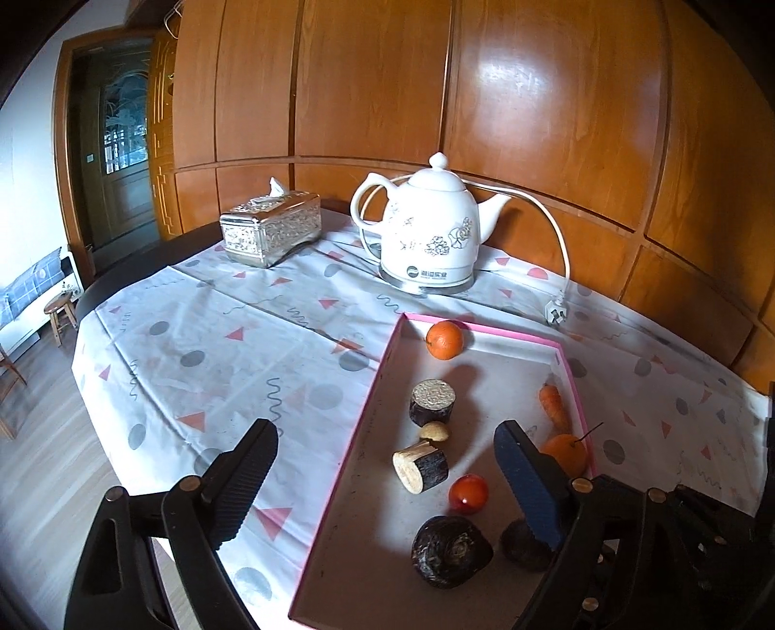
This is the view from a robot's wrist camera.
**Is the x-value of the small nut at (x=434, y=431) larger than that of the carrot in the image?**
no

**If a robot misplaced the carrot onto the small nut at (x=434, y=431)'s location, which direction in the image fixes it, right or left?**
right

**At the same range, which of the dark round fruit at (x=450, y=550) or the silver tissue box at (x=271, y=232) would return more points to a depth camera?**
the silver tissue box

